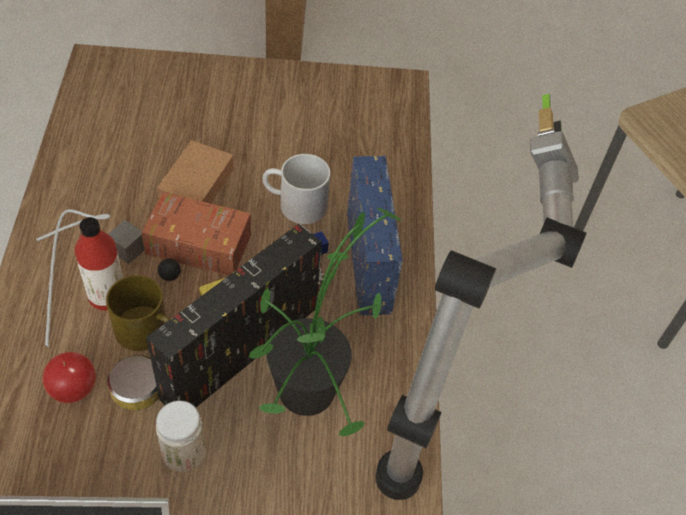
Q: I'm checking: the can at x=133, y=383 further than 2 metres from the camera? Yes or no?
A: no
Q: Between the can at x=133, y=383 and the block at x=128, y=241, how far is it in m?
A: 0.27 metres
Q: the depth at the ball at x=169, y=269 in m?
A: 1.53 metres
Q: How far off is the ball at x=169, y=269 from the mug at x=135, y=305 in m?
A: 0.08 metres
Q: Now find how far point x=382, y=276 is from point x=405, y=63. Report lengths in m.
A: 1.54 metres
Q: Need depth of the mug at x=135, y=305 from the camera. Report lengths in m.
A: 1.51 metres
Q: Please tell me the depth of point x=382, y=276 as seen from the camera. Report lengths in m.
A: 1.45 metres
